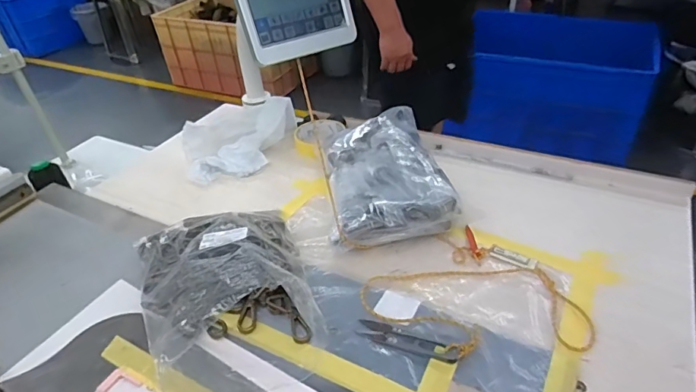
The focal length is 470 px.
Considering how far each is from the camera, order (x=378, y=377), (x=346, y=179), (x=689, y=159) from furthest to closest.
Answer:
(x=689, y=159) → (x=346, y=179) → (x=378, y=377)

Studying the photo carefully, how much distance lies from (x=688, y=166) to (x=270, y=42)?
7.840 ft

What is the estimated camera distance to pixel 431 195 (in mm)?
554

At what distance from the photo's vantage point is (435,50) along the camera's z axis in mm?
1641

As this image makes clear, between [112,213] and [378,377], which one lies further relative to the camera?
[112,213]

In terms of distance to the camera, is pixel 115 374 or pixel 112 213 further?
pixel 112 213

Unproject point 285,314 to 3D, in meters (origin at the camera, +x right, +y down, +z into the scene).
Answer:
(-0.066, 0.125, 0.492)

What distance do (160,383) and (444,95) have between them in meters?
1.501

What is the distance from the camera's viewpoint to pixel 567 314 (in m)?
0.479

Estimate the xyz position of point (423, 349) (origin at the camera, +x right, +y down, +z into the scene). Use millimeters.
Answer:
(73, 147, 449)

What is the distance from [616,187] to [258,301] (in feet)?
1.676

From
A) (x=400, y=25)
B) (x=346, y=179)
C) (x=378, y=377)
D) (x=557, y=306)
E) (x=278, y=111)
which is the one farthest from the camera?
(x=400, y=25)

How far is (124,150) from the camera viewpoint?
3.285ft

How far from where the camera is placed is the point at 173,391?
430mm

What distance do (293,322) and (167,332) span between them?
0.411 feet

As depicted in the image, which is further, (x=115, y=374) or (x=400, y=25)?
(x=400, y=25)

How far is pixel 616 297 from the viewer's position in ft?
1.623

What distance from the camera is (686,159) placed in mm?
2198

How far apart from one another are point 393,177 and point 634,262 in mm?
304

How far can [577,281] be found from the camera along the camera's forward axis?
20.17 inches

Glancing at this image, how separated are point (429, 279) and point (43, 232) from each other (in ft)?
1.763

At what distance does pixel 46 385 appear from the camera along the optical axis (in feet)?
1.467

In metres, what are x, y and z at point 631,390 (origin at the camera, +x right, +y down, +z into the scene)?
(0.253, 0.173, 0.417)
